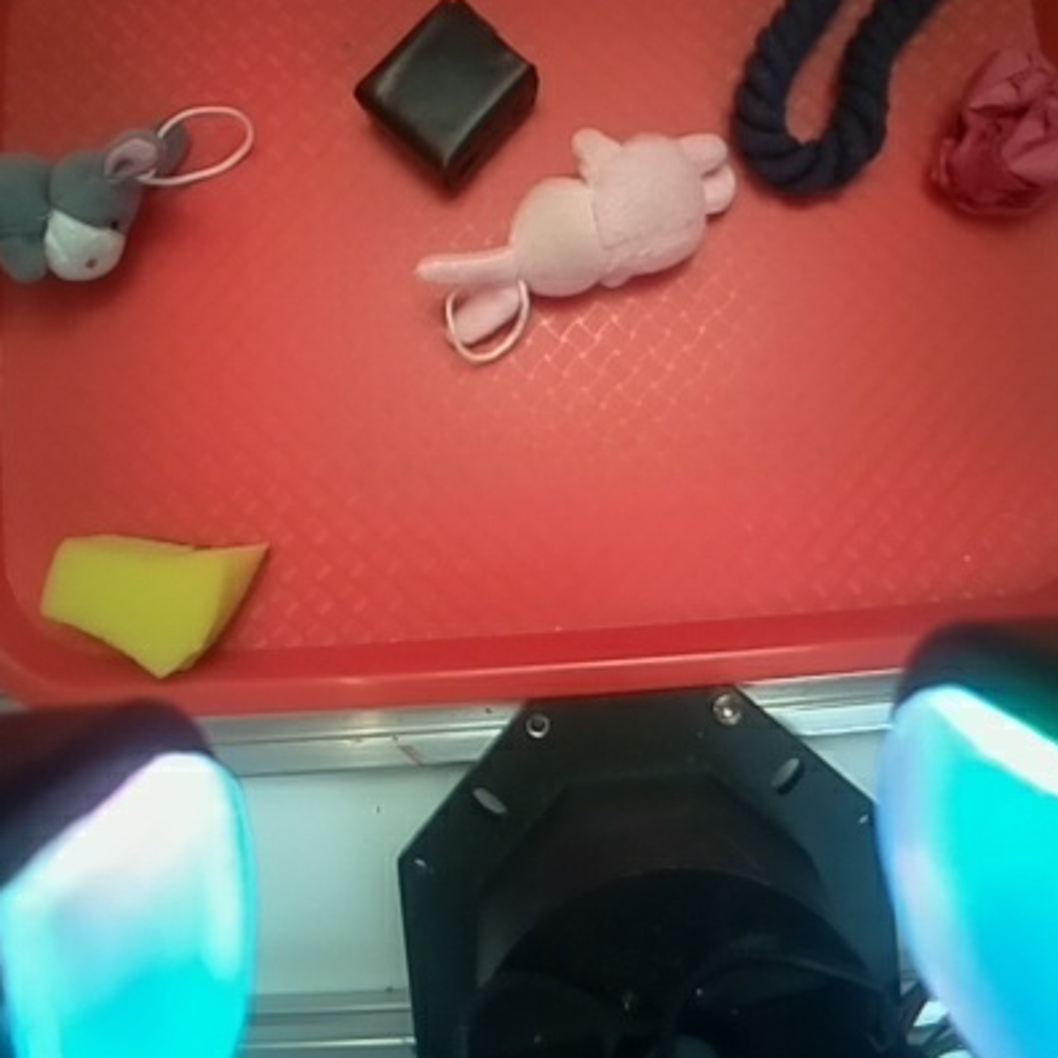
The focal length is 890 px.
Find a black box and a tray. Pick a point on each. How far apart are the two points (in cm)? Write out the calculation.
Black box: at (447, 86), depth ≈ 28.2 cm
Tray: at (834, 484), depth ≈ 29.7 cm
Offset across the image ≈ 18.2 cm
Depth offset = 29.7 - 28.2 = 1.5 cm
Total distance = √(offset across the image² + depth offset²) = √(18.2² + 1.5²) = 18.3 cm
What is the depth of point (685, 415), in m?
0.298
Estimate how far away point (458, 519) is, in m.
0.294
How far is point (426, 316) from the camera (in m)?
0.300
